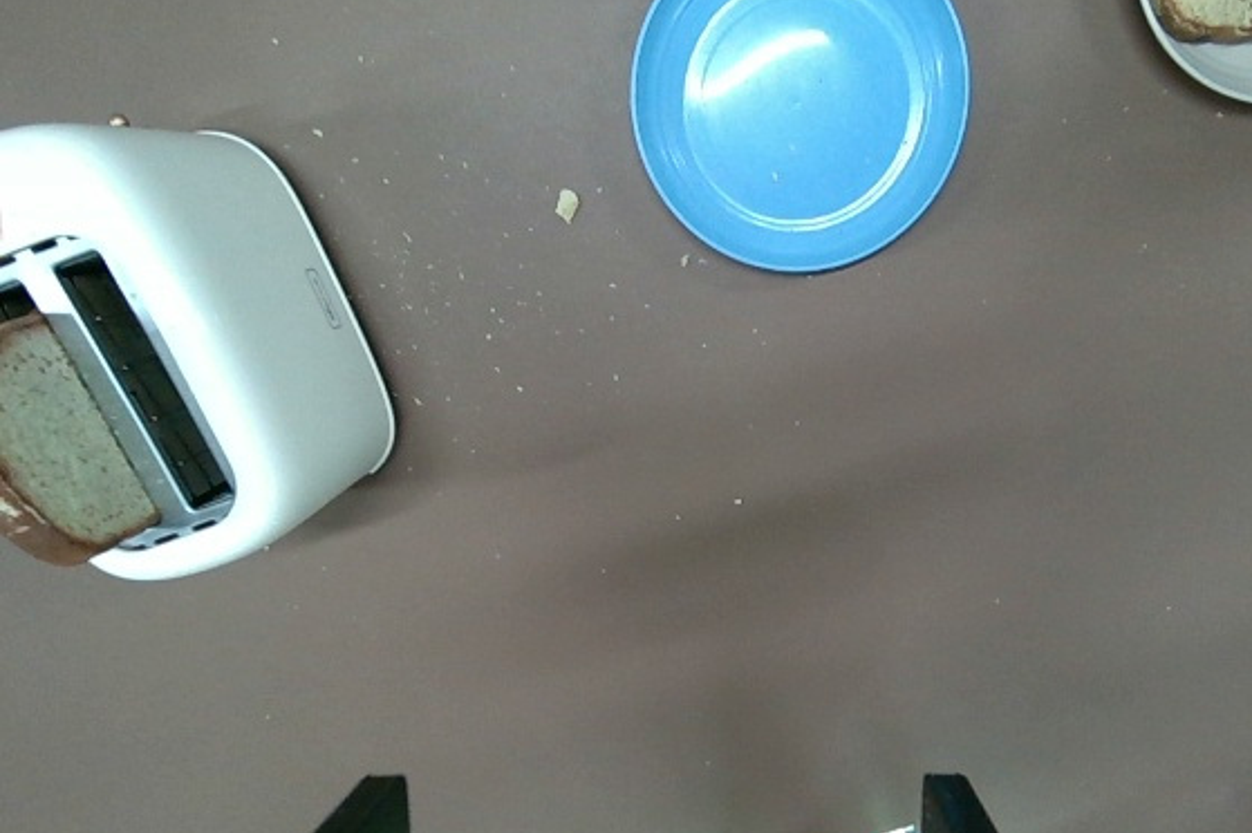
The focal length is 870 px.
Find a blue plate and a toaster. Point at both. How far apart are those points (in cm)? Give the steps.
Blue plate: at (798, 63), depth ≈ 51.7 cm
Toaster: at (166, 251), depth ≈ 40.4 cm
Offset in the image plane ≈ 33.7 cm
Depth offset = 51.7 - 40.4 = 11.3 cm
Total distance = √(offset in the image plane² + depth offset²) = √(33.7² + 11.3²) = 35.5 cm
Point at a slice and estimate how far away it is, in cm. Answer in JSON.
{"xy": [72, 493], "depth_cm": 39.0}
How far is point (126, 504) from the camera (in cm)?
42.0
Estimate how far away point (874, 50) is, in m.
0.51
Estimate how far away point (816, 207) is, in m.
0.54
